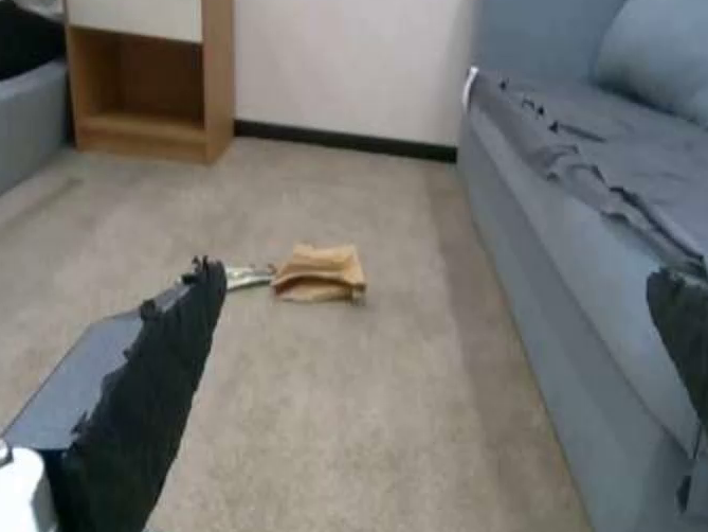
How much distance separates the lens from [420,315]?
1.033 m

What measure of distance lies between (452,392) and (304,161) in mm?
1031

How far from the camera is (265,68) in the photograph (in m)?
1.839

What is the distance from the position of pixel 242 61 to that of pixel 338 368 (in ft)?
4.004

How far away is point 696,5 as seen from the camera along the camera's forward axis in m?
1.154

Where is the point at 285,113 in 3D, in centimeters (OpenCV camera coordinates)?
(-24.1, -40.6, 187.6)

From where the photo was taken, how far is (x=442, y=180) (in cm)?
171.5

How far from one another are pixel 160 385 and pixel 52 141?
163.2 centimetres

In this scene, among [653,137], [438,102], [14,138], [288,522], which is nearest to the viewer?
[288,522]

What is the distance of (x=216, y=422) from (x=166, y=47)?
1.309 m

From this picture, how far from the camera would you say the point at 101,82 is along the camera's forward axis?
5.503 ft

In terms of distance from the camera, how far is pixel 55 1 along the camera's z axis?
1.524 meters

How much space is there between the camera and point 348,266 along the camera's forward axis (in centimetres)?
103.2

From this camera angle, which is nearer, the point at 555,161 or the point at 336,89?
the point at 555,161

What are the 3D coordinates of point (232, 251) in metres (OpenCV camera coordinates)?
(-0.269, -0.023, 1.176)

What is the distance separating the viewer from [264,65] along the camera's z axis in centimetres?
183.8

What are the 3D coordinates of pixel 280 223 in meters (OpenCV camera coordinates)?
(-0.182, -0.081, 1.328)

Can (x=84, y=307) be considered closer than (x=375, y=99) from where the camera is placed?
Yes

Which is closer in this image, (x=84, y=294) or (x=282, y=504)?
(x=282, y=504)

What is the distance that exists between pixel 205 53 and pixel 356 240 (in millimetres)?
648

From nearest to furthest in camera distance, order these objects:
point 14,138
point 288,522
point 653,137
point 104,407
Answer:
1. point 104,407
2. point 288,522
3. point 653,137
4. point 14,138

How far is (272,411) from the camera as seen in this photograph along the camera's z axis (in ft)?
2.546

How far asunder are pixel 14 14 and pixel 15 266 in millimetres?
600
